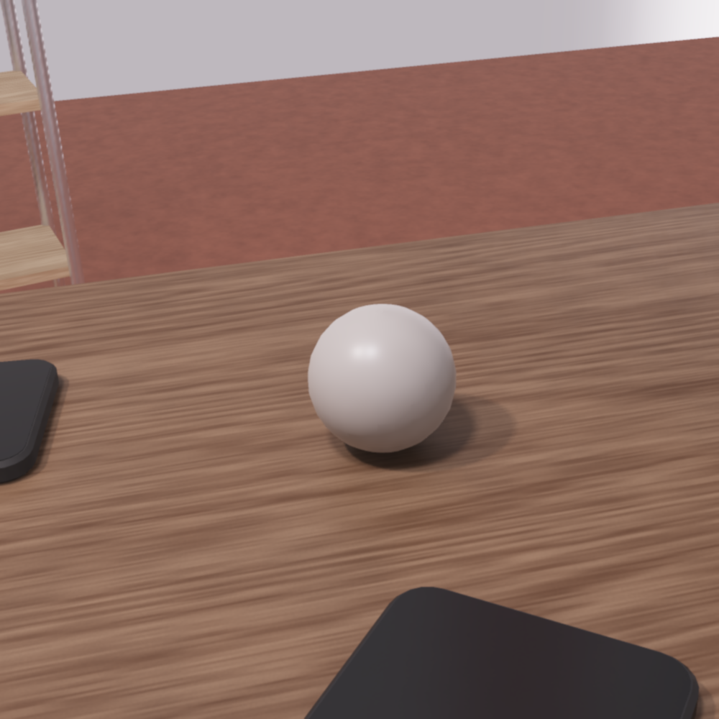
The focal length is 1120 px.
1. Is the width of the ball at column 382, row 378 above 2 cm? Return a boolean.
True
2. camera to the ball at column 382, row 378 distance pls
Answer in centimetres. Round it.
33 cm.
